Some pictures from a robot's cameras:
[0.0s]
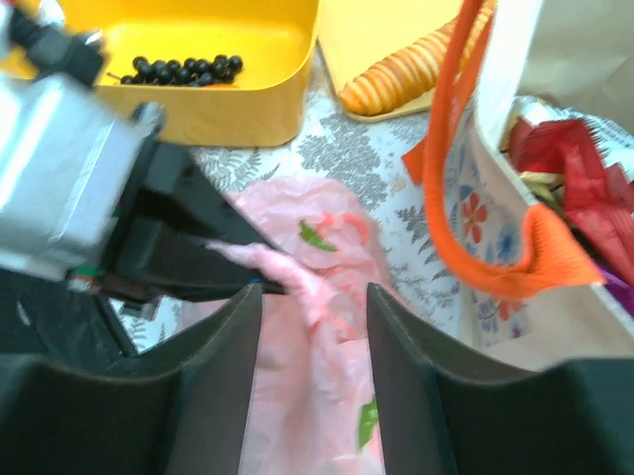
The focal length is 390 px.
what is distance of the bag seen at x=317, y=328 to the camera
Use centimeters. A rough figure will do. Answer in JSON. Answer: {"result_cm": 20}
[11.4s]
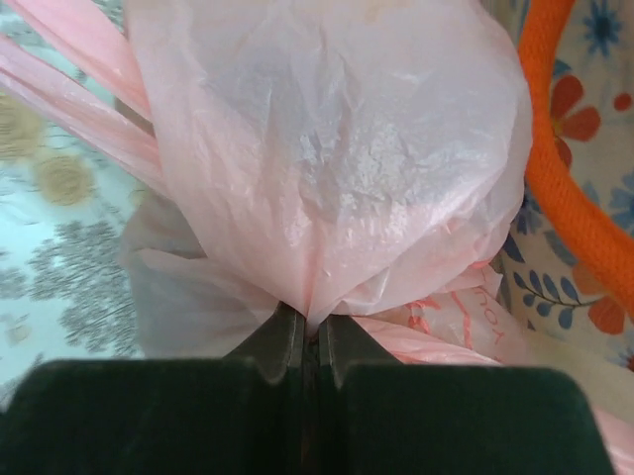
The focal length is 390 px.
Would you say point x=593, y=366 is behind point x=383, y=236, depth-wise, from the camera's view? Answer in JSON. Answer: {"result": true}
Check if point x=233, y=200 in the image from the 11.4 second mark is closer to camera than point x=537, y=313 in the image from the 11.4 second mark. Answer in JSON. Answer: {"result": true}
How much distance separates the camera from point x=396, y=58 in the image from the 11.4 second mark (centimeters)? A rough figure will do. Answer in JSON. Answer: {"result_cm": 11}
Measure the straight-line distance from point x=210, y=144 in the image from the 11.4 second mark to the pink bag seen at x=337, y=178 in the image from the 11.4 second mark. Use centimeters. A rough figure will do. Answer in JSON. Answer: {"result_cm": 4}
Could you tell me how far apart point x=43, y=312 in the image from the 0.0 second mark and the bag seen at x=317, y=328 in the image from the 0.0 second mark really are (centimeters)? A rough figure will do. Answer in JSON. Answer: {"result_cm": 35}
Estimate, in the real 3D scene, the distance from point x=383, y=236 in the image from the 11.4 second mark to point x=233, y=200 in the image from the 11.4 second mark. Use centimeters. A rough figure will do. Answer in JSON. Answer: {"result_cm": 4}
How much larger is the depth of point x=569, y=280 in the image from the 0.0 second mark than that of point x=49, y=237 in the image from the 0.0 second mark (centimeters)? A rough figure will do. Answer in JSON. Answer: {"result_cm": 5}
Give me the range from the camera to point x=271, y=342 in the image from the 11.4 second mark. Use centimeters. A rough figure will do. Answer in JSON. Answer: {"result_cm": 9}
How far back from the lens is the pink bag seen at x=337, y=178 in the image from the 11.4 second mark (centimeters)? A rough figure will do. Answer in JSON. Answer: {"result_cm": 11}
